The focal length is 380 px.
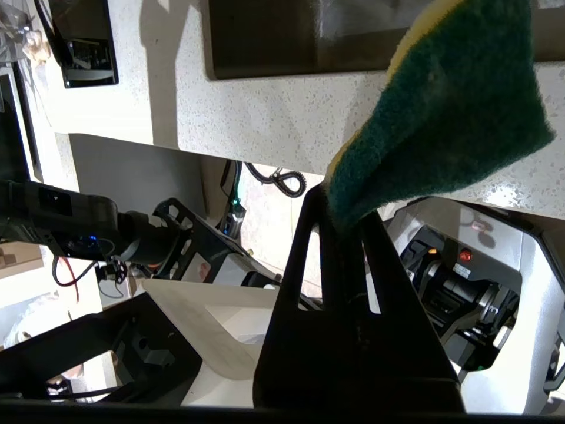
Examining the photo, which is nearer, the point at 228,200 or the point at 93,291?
the point at 93,291

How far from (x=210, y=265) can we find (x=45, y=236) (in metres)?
0.231

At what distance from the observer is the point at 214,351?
0.967 feet

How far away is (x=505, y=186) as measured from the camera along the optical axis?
0.267 meters

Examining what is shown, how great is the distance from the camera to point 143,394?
0.257 m

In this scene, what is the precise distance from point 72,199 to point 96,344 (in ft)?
0.981

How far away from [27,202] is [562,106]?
567 mm

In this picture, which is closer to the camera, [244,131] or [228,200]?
[244,131]

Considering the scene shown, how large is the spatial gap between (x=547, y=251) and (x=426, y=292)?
0.327 m

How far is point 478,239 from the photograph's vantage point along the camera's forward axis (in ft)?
2.928

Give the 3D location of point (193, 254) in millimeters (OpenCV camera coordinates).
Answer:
(-151, 73, 654)

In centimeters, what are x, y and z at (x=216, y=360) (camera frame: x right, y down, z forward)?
(-4.9, 11.1, 28.5)

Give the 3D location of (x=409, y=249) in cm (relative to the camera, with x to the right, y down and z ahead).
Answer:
(36.0, 10.8, 105.7)

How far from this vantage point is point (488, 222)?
86.6 centimetres

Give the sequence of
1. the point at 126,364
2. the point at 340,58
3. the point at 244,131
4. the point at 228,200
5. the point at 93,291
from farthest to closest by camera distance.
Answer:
the point at 228,200, the point at 93,291, the point at 340,58, the point at 244,131, the point at 126,364

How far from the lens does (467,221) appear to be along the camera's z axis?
90.2 centimetres

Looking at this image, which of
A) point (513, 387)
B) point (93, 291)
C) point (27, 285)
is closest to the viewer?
point (513, 387)

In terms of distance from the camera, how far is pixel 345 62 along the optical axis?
0.584 m

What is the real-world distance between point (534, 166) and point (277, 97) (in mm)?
262

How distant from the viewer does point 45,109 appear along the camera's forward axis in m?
1.106

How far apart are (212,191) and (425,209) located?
1.443 meters

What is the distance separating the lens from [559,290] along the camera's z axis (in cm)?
80.1

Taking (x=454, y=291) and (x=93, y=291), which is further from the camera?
(x=93, y=291)
